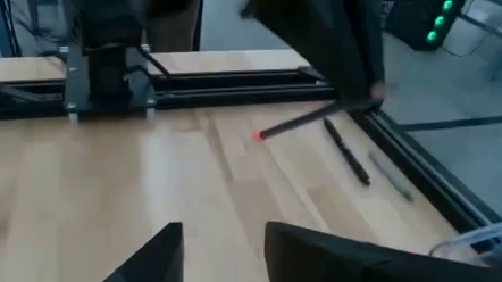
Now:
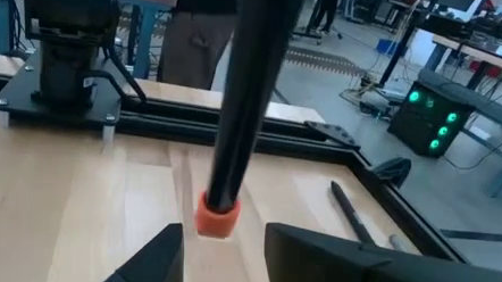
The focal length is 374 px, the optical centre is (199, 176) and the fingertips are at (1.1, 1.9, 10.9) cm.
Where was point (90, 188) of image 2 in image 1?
[152, 159]
